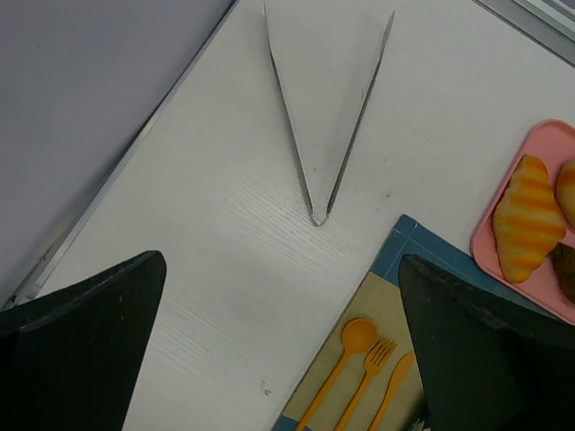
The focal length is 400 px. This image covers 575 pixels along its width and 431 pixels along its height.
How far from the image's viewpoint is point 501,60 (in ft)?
1.689

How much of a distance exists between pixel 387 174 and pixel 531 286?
9.00 inches

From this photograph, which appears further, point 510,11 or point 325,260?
point 510,11

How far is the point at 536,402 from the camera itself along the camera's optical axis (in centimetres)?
6.4

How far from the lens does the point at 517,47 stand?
0.517 meters

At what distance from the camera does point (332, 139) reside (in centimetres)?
49.3

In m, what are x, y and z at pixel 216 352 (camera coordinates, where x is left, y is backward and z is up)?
(0.082, -0.467, -0.159)

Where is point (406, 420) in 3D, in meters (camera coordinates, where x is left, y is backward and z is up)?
(-0.140, -0.463, -0.241)

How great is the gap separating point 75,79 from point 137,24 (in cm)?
8.4

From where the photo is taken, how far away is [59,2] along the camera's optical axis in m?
0.298

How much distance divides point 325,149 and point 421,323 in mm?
387

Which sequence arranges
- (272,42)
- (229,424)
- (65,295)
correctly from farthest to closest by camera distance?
(272,42), (229,424), (65,295)

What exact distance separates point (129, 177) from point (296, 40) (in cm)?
26.8

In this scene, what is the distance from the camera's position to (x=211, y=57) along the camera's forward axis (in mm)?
495

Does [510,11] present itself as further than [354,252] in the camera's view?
Yes

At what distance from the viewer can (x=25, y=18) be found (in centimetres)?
28.1

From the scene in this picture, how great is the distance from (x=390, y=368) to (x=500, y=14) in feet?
1.577

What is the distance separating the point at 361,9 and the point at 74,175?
0.407 meters

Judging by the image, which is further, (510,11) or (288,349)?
(510,11)

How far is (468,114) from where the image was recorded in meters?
0.506

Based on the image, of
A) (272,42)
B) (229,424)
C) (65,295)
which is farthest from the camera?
(272,42)

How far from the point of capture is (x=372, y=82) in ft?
1.638

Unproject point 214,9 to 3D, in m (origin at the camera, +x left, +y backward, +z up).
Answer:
(0.092, -0.503, 0.261)
